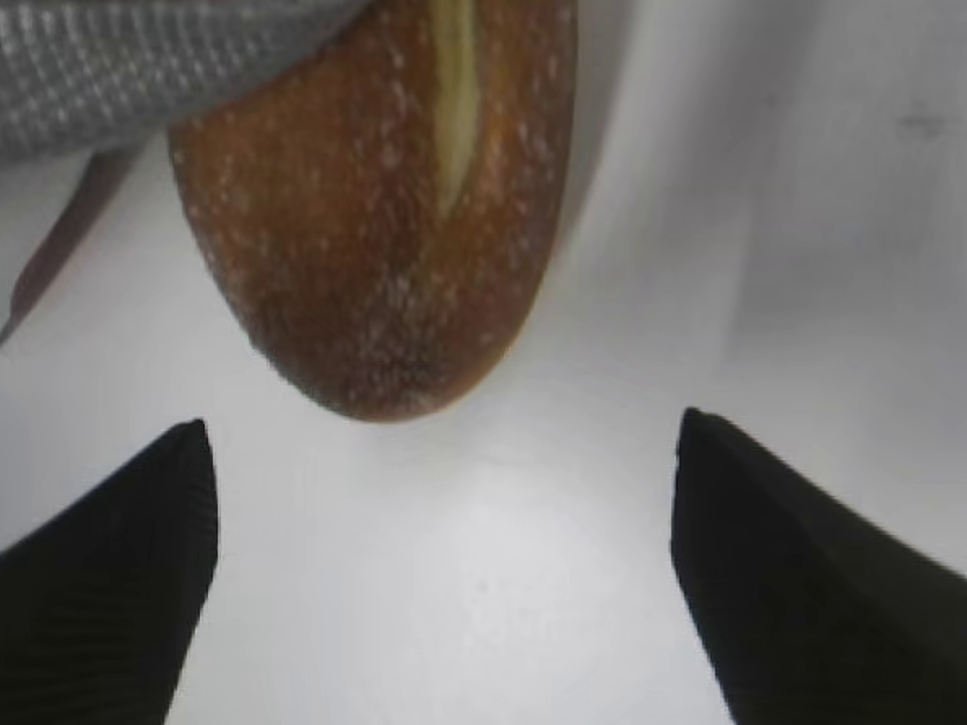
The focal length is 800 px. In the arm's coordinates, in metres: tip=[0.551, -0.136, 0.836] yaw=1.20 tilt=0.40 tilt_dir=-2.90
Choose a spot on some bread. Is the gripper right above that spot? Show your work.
Bread: at (372, 197)
Where the gripper would land: (497, 397)
Gap right in the image ~ -0.010 m
Gap up in the image ~ 0.042 m
Image right, in the arm's axes = (cos(yaw), sin(yaw)) = (cos(1.20), sin(1.20)) = (0.362, 0.932)
Image up, in the arm's axes = (-sin(yaw), cos(yaw)) = (-0.932, 0.362)
Move = gap right * image right + gap up * image up = -0.010 * (0.362, 0.932) + 0.042 * (-0.932, 0.362) = (-0.043, 0.006) m
Goal = tip + move = (0.551, -0.136) + (-0.043, 0.006) = (0.508, -0.130) m
Length of the move = sqrt((-0.043)**2 + 0.006**2) = 0.043 m
Lined up (within 0.02 m)? 0.043 >= 0.02, so no
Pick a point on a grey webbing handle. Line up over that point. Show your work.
Grey webbing handle: at (30, 82)
Where the gripper would land: (497, 397)
Gap right in the image ~ -0.030 m
Gap up in the image ~ 0.052 m
Image right, in the arm's axes = (cos(yaw), sin(yaw)) = (cos(1.20), sin(1.20)) = (0.362, 0.932)
Image up, in the arm's axes = (-sin(yaw), cos(yaw)) = (-0.932, 0.362)
Move = gap right * image right + gap up * image up = -0.030 * (0.362, 0.932) + 0.052 * (-0.932, 0.362) = (-0.059, -0.009) m
Goal = tip + move = (0.551, -0.136) + (-0.059, -0.009) = (0.492, -0.145) m
Length of the move = sqrt((-0.059)**2 + (-0.009)**2) = 0.060 m
Already lined up (within 0.02 m)? 0.060 >= 0.02, so no
